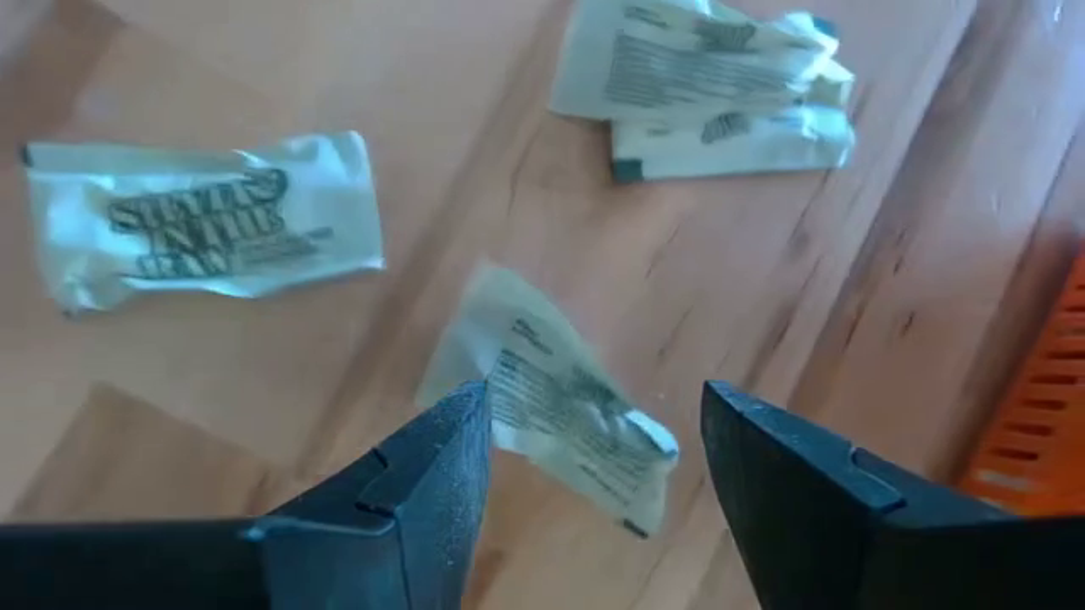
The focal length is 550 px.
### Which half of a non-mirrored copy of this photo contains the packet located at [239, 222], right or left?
Left

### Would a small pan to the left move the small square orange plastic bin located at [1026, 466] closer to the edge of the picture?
Yes

